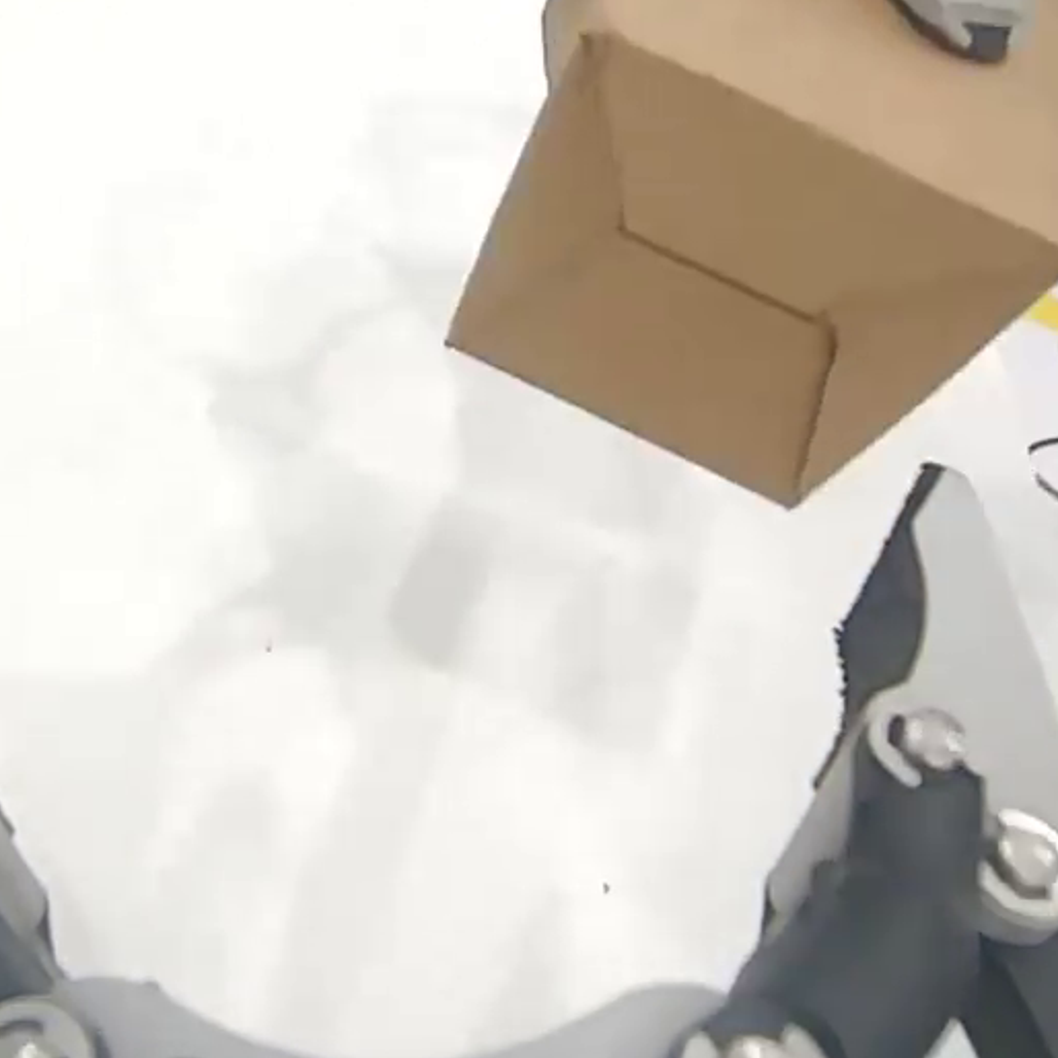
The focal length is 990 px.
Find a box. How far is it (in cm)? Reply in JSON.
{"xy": [770, 213], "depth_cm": 15.4}
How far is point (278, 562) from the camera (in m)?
0.31
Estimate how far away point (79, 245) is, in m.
0.39
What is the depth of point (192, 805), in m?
0.26
